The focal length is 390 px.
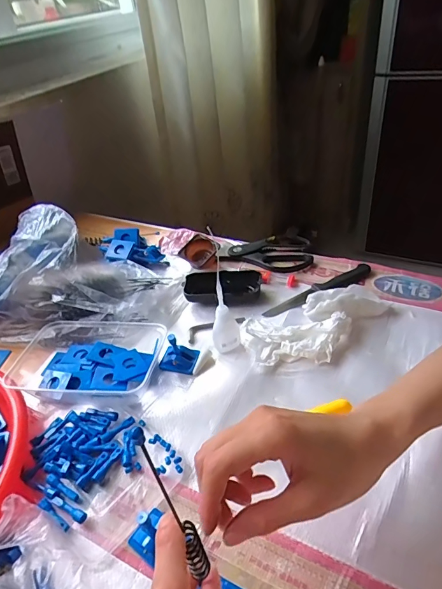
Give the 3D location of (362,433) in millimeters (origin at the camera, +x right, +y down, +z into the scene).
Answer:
(96, 94, 267)

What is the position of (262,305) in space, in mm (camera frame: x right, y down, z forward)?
(58, 16, 550)

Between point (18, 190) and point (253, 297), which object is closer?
point (253, 297)

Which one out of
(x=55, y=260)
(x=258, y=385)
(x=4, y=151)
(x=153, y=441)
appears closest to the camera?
(x=153, y=441)

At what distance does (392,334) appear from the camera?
0.481 meters

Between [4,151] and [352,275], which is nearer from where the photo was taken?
[352,275]

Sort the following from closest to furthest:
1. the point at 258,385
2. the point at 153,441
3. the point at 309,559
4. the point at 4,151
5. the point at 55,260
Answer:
1. the point at 309,559
2. the point at 153,441
3. the point at 258,385
4. the point at 55,260
5. the point at 4,151

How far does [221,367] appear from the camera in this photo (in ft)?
1.532

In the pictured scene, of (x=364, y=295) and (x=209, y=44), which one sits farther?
(x=209, y=44)

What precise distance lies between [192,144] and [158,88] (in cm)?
16.5

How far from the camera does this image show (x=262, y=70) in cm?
138.3

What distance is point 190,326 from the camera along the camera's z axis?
0.544 metres

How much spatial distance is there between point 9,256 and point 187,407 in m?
0.317

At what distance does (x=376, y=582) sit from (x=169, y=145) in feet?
3.614

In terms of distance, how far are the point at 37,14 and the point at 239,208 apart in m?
0.924

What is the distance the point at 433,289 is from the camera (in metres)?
0.539

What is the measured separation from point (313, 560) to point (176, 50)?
43.34 inches

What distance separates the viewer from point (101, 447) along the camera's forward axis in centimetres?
39.4

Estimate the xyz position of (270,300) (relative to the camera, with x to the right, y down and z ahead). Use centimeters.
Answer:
(7.0, 0.9, 56.2)

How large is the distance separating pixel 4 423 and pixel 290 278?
0.405 meters

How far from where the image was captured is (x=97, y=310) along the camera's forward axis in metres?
0.517

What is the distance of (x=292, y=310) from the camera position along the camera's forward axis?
0.537m

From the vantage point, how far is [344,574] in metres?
0.297
